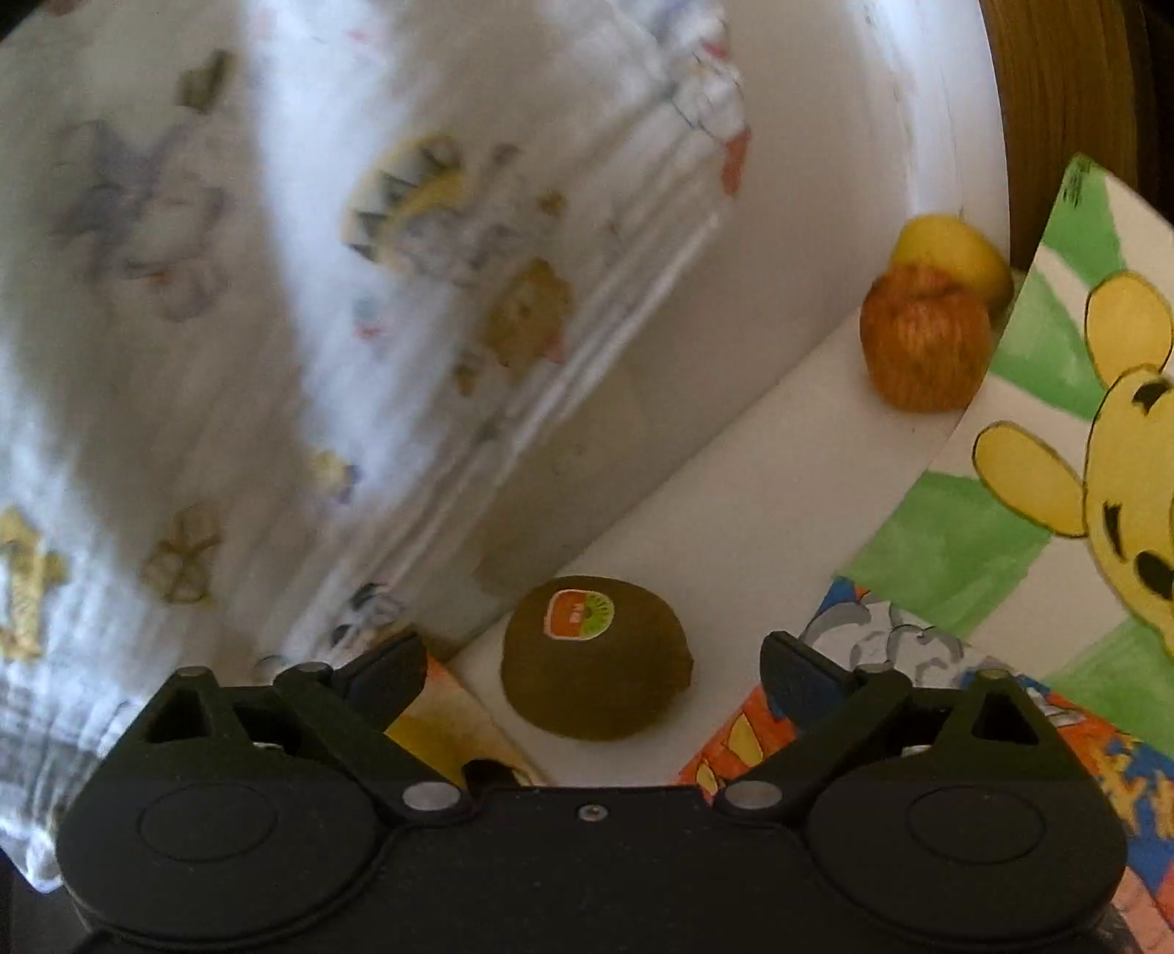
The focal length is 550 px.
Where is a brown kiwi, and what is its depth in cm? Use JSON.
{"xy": [595, 657], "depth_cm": 15.9}
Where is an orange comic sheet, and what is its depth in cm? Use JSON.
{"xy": [742, 742], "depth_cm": 16.2}
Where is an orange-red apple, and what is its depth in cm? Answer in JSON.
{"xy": [925, 338], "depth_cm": 18.1}
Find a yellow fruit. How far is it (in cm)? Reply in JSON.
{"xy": [954, 250], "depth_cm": 19.3}
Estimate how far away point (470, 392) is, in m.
0.15
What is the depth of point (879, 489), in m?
0.20
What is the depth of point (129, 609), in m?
0.11
